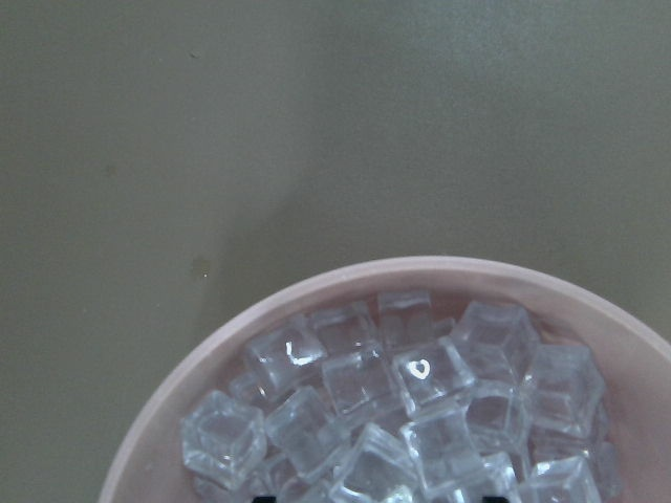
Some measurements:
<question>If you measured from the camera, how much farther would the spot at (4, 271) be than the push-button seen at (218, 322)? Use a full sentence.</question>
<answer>This image doesn't seem to have a push-button in it.</answer>
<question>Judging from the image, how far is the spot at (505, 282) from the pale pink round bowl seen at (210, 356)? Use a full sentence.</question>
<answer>The distance from the spot at (505, 282) to the pale pink round bowl seen at (210, 356) is 4 inches.</answer>
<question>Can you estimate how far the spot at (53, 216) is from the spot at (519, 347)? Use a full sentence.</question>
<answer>The spot at (519, 347) and the spot at (53, 216) sit about 9 inches from each other.</answer>
